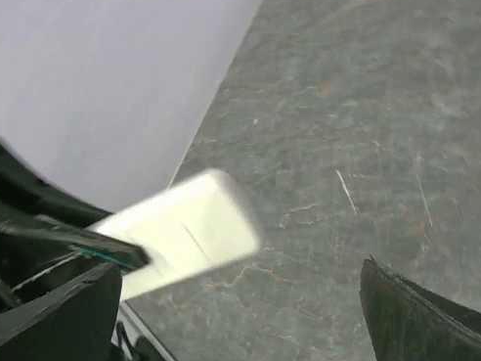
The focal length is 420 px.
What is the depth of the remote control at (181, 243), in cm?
24.7
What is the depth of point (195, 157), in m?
0.76
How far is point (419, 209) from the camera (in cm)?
43.5
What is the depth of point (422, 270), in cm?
41.2
